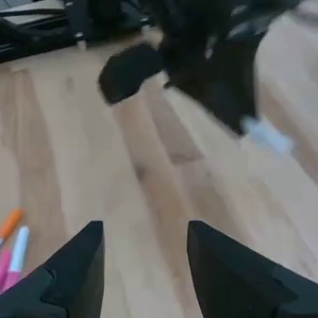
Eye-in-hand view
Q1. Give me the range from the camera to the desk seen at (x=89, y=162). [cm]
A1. 40.6 centimetres.

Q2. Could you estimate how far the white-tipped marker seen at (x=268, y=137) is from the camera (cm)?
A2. 29.7 centimetres.

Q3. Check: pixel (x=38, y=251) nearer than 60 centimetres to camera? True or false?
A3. True.

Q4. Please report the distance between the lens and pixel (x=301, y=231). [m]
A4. 0.348 metres.

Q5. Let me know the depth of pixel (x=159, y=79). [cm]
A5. 49.8 centimetres.

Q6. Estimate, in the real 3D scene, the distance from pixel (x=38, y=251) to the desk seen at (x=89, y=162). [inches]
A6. 4.8 inches.

